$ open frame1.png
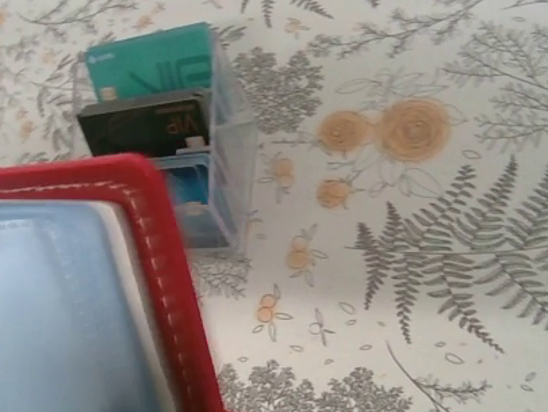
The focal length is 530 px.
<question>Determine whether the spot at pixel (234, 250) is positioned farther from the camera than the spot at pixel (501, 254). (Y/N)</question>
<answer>Y</answer>
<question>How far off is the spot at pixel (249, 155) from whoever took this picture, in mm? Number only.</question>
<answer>341</answer>
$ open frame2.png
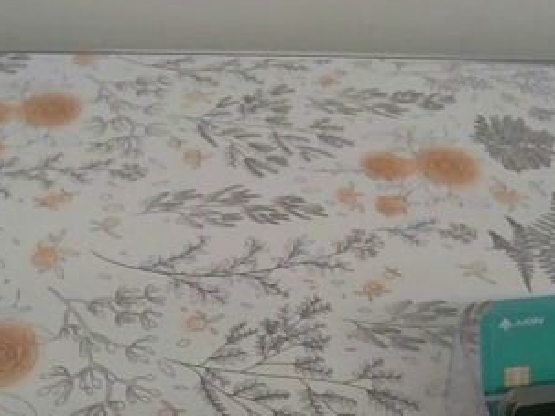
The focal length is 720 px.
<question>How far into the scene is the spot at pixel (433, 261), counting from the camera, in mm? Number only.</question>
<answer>406</answer>
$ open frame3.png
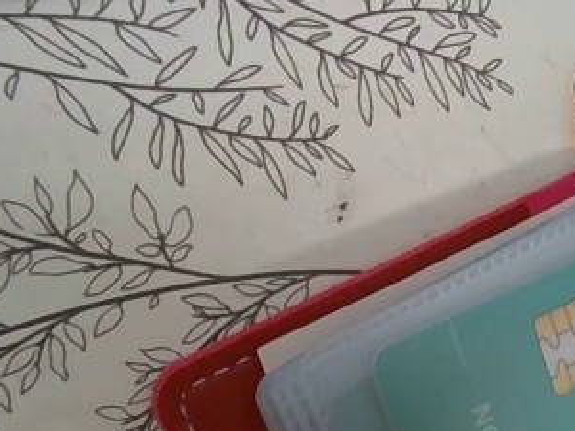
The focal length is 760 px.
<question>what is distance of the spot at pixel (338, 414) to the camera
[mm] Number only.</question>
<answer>89</answer>
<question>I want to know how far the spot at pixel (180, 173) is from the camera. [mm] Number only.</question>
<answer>97</answer>
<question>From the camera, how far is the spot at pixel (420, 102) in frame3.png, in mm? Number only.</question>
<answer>107</answer>
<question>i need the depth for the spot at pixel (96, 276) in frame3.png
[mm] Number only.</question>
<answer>94</answer>
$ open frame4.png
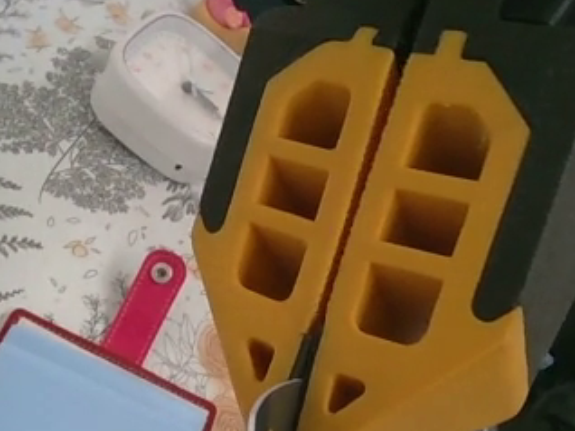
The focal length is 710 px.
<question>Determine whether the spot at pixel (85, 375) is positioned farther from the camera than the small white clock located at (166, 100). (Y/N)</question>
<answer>N</answer>
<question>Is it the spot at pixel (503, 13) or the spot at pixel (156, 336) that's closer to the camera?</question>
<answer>spot at pixel (503, 13)</answer>
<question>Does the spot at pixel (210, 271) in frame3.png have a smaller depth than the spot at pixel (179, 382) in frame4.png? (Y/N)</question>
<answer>Y</answer>
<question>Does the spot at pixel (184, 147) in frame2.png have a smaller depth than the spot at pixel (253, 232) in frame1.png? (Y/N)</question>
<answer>N</answer>
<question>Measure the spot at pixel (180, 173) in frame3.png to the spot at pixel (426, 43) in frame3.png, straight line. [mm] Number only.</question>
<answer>39</answer>
